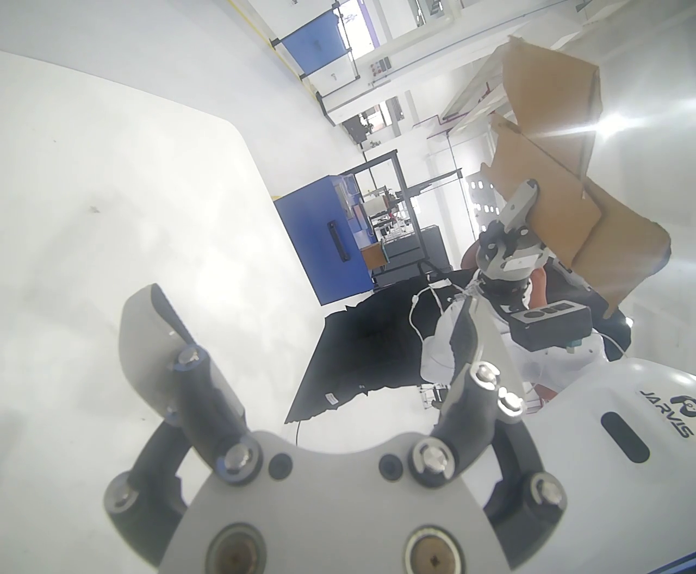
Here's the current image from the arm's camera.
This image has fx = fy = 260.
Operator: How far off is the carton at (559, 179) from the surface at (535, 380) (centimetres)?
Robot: 52.2
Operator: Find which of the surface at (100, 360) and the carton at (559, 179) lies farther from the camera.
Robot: surface at (100, 360)
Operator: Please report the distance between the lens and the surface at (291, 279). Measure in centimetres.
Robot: 68.4
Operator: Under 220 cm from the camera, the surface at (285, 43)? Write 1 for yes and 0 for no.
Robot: 0
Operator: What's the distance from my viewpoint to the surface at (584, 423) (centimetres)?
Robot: 32.0
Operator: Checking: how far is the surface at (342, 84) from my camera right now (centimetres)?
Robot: 577.1
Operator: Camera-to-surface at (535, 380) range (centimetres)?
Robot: 54.3
